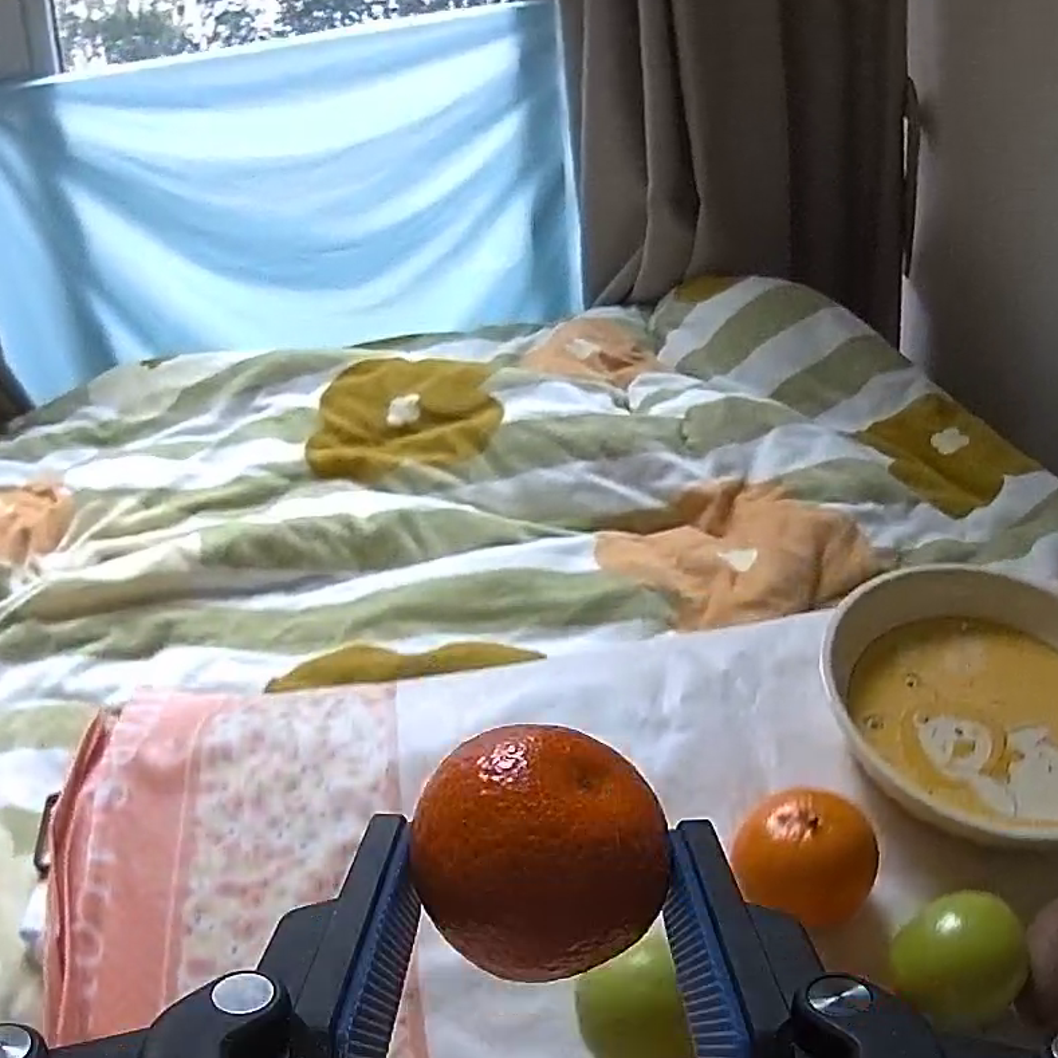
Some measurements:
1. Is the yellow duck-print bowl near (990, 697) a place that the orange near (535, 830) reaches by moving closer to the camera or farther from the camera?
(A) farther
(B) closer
(A)
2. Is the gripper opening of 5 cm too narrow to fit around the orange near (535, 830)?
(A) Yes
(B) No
(B)
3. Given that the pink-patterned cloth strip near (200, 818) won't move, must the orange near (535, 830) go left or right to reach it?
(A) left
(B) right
(A)
